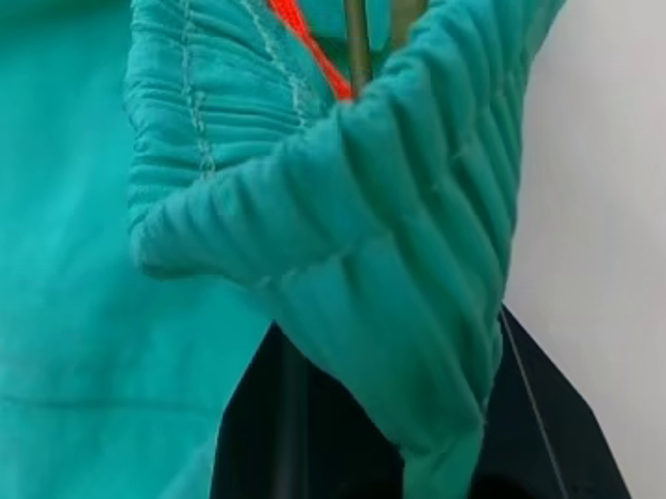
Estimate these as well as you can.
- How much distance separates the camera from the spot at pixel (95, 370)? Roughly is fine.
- Roughly 5 inches
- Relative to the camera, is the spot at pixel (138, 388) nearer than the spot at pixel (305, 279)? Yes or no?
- No
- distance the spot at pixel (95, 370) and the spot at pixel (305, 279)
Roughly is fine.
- Roughly 3 inches
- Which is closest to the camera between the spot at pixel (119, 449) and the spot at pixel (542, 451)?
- The spot at pixel (542, 451)
